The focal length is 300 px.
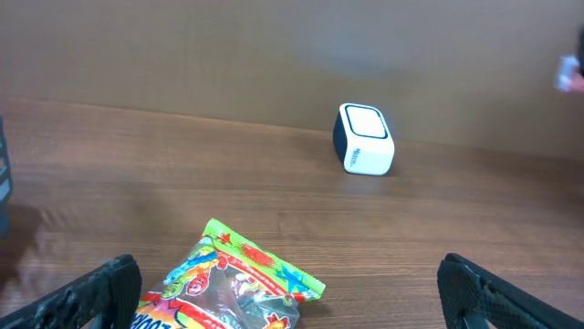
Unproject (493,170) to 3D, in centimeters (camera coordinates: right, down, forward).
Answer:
(45.2, 1.2, 66.2)

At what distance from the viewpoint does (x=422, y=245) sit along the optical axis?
0.394m

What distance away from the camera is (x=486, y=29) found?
0.593 meters

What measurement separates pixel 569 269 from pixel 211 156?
1.808 ft

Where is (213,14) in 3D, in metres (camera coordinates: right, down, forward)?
(-0.138, -0.262, 0.512)

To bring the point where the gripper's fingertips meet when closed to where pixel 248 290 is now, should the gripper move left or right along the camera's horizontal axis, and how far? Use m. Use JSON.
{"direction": "left", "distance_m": 0.039}

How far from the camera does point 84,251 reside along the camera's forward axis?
29.0 centimetres

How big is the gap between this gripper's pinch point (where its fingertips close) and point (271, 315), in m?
0.175

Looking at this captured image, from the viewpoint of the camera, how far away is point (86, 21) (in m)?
0.491

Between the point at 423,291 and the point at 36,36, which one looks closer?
the point at 423,291

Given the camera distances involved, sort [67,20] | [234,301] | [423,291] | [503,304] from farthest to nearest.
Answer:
[67,20], [423,291], [234,301], [503,304]

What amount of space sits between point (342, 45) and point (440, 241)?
15.38 inches

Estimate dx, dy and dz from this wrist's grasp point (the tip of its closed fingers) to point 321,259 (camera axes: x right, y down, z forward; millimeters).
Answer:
(34, 75, 247)

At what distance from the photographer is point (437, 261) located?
1.229ft

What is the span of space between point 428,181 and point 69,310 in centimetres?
57.5

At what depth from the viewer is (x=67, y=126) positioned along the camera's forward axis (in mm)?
480

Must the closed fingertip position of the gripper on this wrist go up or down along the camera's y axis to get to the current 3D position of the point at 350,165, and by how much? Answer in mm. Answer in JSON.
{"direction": "up", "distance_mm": 33}

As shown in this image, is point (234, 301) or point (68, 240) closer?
point (234, 301)

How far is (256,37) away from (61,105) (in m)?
0.380

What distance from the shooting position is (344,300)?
30.0 cm

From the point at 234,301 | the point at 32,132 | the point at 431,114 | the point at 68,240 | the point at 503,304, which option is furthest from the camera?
the point at 431,114

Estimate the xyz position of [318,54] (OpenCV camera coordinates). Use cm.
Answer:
(4.9, -21.5, 57.5)

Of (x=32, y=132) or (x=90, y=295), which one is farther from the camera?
(x=32, y=132)

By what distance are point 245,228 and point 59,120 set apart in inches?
15.44

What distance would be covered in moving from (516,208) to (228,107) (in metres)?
0.578

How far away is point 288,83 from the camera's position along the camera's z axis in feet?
1.962

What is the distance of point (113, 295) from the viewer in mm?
81
